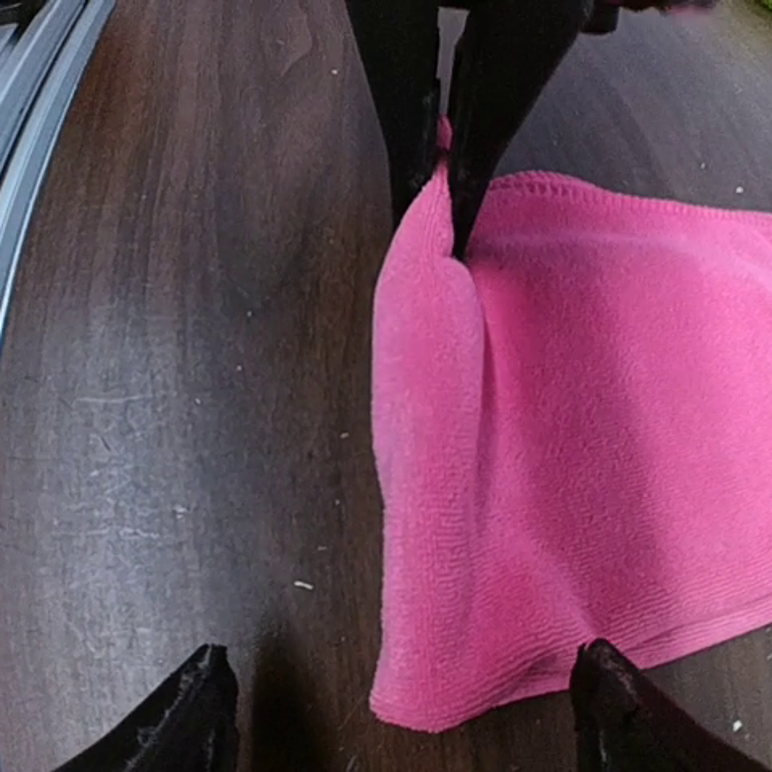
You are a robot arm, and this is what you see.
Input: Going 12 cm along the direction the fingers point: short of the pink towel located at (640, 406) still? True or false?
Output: False.
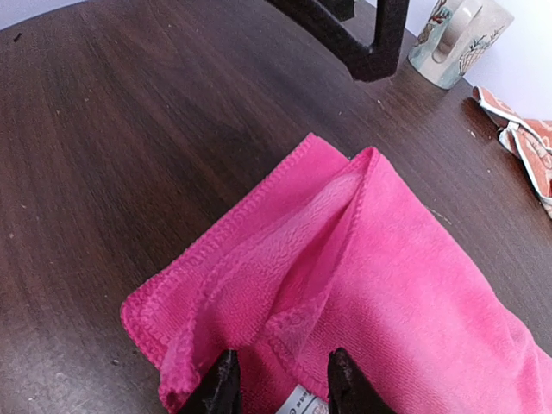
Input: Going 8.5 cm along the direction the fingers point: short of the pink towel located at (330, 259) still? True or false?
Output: False.
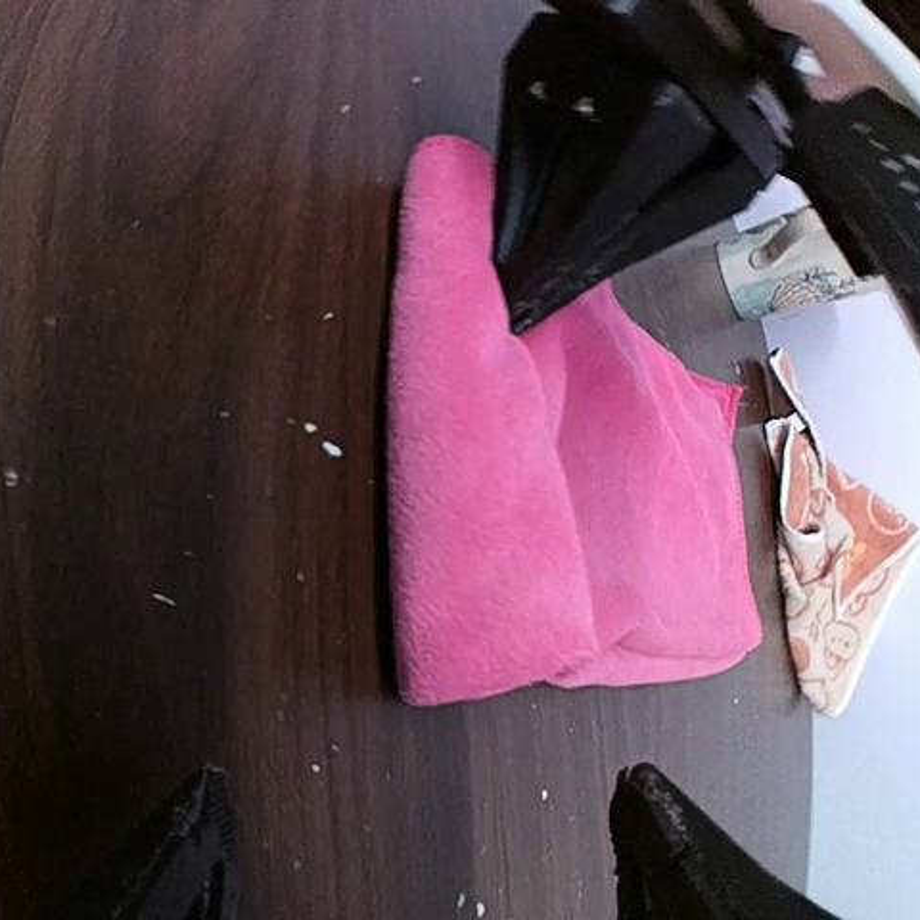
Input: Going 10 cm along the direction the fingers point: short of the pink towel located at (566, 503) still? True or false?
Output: False.
